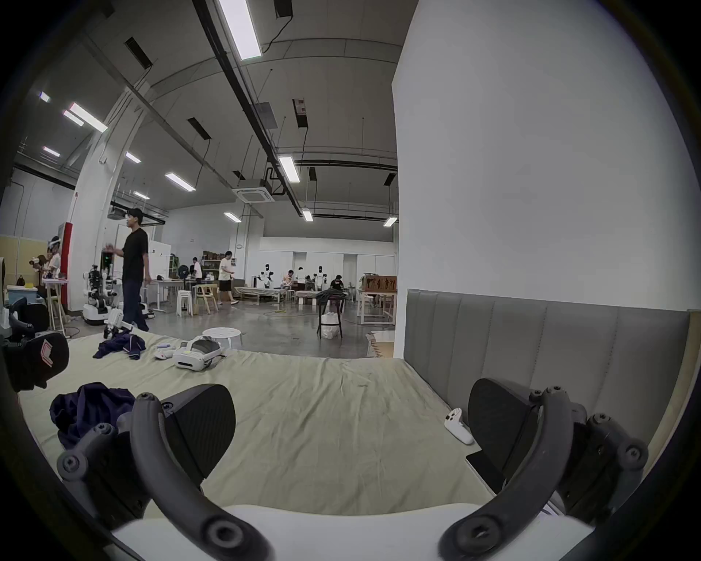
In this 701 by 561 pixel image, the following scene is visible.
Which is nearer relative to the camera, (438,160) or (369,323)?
(438,160)

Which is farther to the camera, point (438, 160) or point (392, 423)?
point (438, 160)

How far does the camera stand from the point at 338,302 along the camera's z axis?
3199mm

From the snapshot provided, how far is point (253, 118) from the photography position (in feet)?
8.662

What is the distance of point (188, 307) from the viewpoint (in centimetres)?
357.3

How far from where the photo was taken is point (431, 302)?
30.57 inches

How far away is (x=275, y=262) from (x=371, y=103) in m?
6.006

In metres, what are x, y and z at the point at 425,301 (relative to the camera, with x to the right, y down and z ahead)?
(0.314, 0.085, 0.835)

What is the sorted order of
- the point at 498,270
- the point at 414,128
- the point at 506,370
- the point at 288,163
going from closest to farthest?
the point at 506,370, the point at 498,270, the point at 414,128, the point at 288,163

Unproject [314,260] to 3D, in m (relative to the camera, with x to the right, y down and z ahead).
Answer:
(-1.292, -0.766, 7.453)

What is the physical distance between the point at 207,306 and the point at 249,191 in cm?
324.7

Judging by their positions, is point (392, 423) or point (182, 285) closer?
point (392, 423)

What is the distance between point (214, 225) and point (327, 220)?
474.4 cm

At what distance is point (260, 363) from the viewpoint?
2.807ft

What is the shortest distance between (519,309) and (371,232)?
7.712 m

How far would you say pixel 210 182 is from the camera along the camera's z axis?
620.8cm

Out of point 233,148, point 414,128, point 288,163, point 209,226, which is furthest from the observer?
point 209,226

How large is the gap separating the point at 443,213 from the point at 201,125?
23.040ft

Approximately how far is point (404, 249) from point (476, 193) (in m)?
0.836

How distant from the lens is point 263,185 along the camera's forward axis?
4.955 metres

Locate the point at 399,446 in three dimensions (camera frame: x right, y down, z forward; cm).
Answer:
(12.1, 40.3, 39.5)

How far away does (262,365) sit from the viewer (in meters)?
0.841

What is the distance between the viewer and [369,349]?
268.6 centimetres
